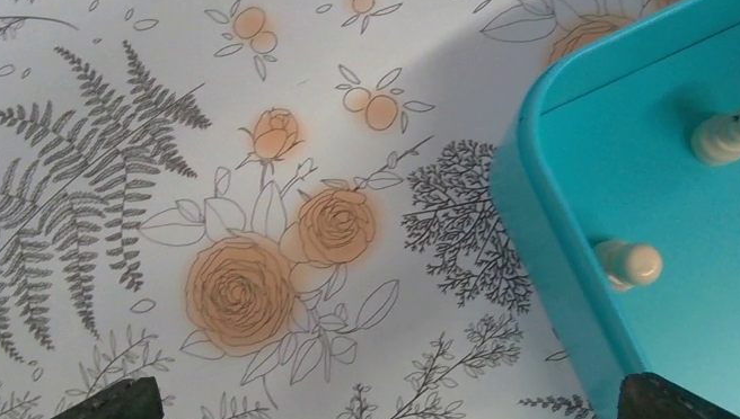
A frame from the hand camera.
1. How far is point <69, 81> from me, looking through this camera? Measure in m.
0.189 m
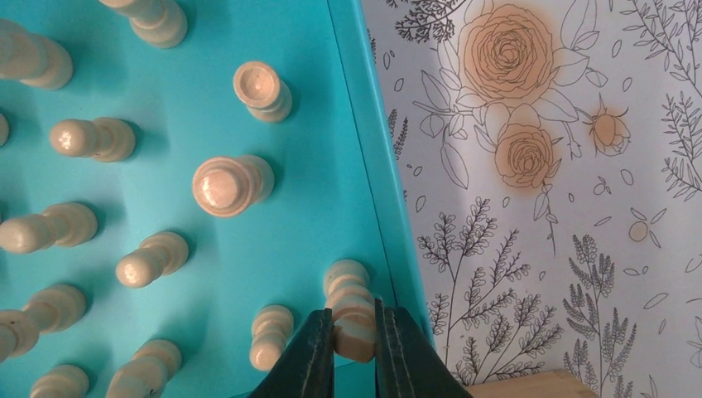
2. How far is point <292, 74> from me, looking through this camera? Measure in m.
0.130 m
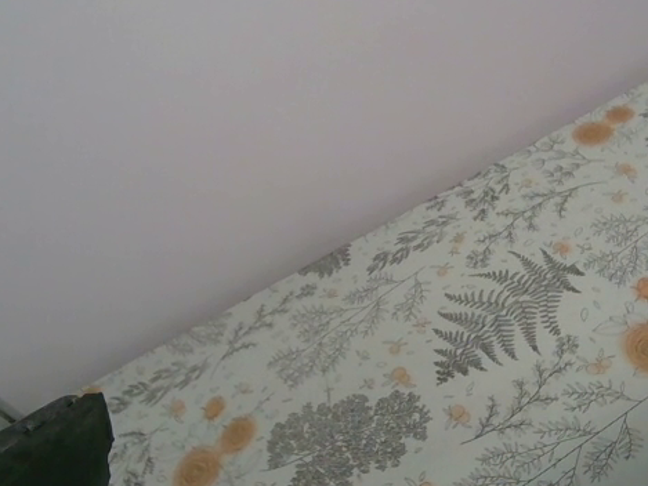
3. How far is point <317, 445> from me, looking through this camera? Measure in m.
0.469 m
